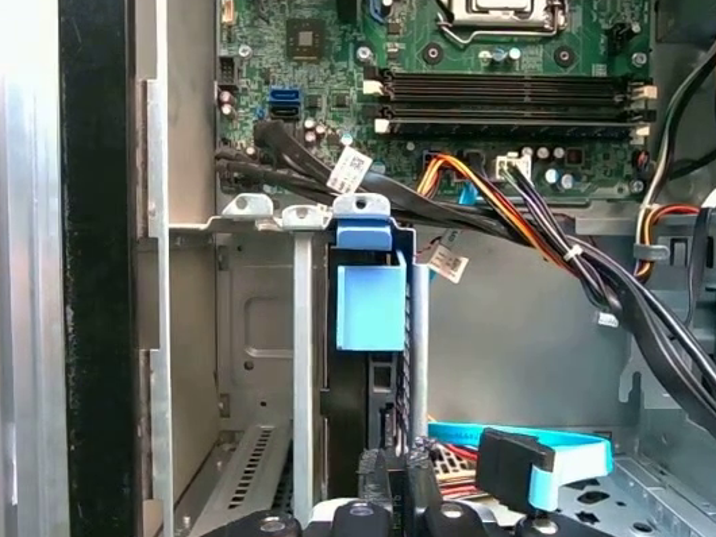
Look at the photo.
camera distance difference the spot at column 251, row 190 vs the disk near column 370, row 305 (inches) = 5.3
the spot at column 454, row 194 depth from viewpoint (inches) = 11.6
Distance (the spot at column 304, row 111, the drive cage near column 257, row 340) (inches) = 5.3
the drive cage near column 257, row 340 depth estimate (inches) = 12.5
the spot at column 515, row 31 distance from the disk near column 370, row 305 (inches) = 8.4
